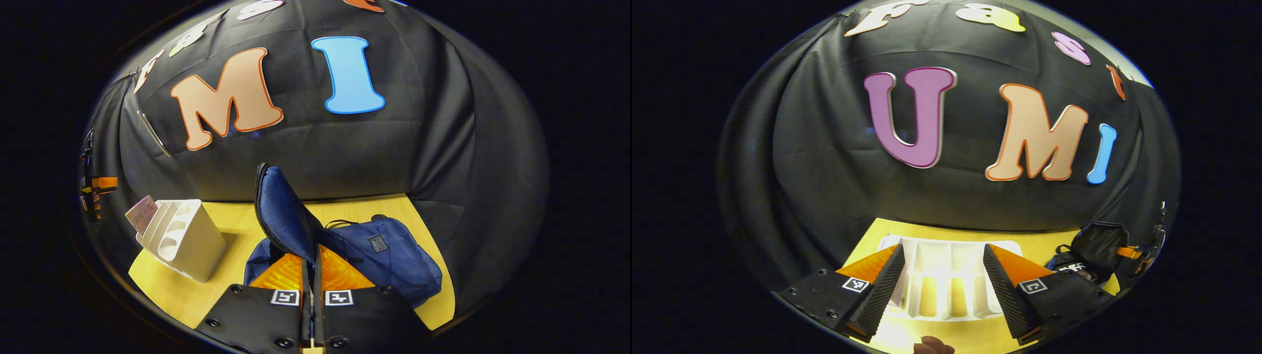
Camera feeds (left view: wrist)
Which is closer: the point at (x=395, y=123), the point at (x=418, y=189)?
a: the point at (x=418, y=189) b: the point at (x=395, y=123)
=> b
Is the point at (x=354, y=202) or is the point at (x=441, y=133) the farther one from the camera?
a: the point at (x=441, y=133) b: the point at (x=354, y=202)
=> b
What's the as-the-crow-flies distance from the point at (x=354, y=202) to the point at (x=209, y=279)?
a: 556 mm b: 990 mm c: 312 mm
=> a
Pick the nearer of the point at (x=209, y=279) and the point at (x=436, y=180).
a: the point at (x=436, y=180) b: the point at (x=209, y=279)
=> b
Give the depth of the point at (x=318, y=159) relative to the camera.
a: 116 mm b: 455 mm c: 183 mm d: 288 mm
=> b
